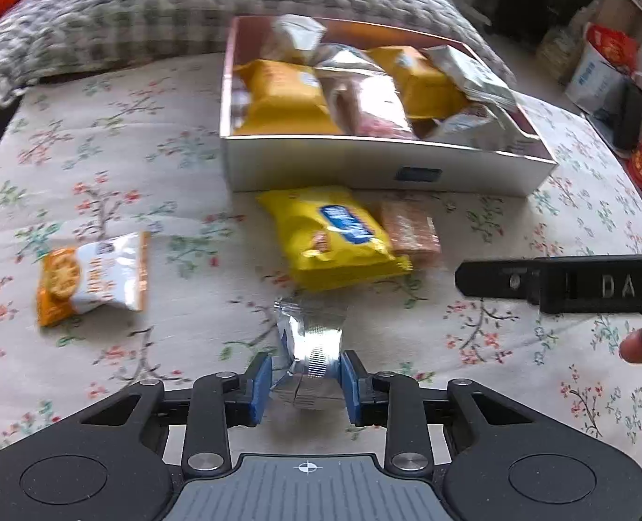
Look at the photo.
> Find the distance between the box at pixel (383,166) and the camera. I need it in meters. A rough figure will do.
0.21 m
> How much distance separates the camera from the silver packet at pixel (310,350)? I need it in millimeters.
134 mm
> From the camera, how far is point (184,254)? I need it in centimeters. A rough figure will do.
19 cm
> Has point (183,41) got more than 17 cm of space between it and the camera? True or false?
true
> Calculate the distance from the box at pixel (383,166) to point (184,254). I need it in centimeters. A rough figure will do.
13 cm
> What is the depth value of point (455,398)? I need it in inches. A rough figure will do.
3 in
